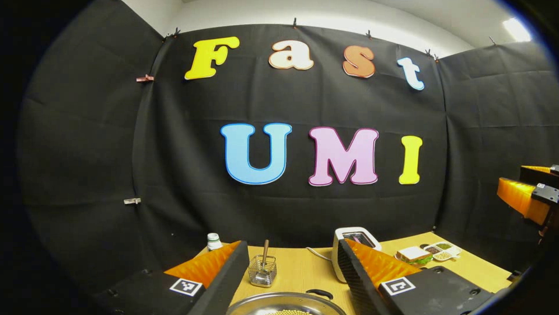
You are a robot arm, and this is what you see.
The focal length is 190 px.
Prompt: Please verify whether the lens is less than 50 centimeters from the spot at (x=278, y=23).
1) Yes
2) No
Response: 2

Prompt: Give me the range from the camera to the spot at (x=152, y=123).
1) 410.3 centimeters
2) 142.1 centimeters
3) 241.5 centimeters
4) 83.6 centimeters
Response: 4

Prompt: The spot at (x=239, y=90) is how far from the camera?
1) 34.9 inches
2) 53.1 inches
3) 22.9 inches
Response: 1

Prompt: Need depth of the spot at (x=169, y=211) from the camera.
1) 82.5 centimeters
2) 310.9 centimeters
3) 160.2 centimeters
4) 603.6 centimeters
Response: 1

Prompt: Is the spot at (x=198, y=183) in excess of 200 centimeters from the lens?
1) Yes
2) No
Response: 2

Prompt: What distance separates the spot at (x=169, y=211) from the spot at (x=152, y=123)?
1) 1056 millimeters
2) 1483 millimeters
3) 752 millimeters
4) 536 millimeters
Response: 4

